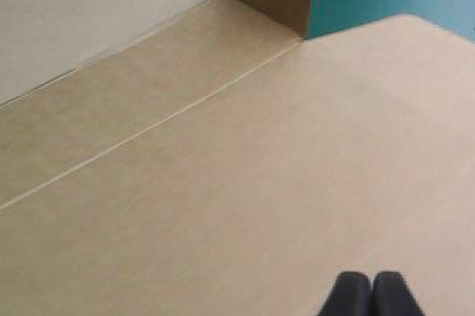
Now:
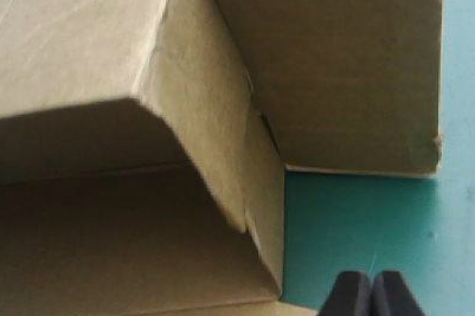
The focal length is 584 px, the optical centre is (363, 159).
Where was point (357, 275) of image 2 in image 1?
on the gripper
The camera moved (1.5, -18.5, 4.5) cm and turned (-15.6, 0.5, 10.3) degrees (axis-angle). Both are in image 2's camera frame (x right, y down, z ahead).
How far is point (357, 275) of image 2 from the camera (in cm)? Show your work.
In image 1: it moves with the camera, so can't triangulate
Depth ≈ 11.6 cm
